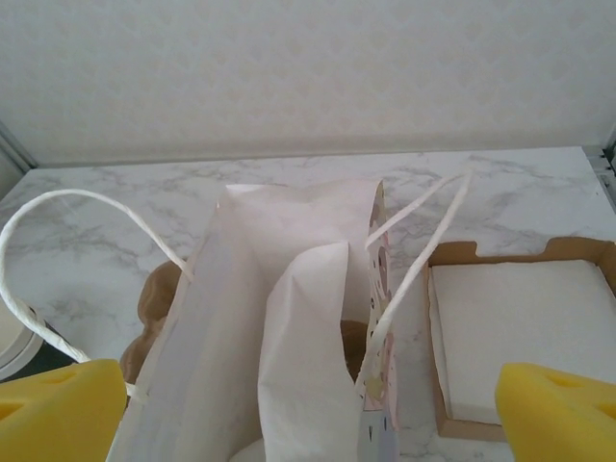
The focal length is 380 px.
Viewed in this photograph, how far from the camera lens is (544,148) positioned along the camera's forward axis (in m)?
0.62

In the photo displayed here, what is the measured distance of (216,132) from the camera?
2.406 ft

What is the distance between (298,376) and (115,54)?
0.64 meters

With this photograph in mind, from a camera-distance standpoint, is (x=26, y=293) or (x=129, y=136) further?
(x=129, y=136)

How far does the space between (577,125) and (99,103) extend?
33.43 inches

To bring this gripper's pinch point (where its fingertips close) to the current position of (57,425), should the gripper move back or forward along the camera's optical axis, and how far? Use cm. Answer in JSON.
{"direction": "back", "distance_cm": 2.2}

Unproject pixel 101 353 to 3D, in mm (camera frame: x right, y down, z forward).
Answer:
(-278, 161, 507)

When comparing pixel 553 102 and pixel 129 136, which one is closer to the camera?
pixel 553 102

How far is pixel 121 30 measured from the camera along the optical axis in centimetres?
60.0

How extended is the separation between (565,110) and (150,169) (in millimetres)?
752

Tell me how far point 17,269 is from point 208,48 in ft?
1.62

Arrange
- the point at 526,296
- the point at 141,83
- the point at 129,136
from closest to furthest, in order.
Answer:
the point at 526,296, the point at 141,83, the point at 129,136

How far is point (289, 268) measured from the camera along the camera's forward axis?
1.003 ft

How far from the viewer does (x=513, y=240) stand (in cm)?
51.5

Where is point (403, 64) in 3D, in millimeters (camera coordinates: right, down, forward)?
(146, -259, 573)

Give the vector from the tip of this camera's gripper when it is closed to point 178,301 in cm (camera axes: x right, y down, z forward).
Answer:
(-8.0, 0.6, 13.9)

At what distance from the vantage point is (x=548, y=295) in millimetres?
436

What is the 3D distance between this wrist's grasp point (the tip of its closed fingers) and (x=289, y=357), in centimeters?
17.5

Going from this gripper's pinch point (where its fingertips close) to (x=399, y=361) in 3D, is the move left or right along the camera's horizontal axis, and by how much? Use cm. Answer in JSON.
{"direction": "right", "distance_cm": 10.6}

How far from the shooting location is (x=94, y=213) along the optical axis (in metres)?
0.71

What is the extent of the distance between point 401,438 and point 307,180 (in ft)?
1.40

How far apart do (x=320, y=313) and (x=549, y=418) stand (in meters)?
0.22

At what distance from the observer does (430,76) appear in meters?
0.58

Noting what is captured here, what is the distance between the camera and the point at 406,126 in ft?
2.15

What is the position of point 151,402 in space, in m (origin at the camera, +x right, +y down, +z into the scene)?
(-0.080, 0.087, 0.193)

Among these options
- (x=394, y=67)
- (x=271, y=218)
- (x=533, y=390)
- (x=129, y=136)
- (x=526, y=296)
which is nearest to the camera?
(x=533, y=390)

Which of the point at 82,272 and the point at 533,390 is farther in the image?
the point at 82,272
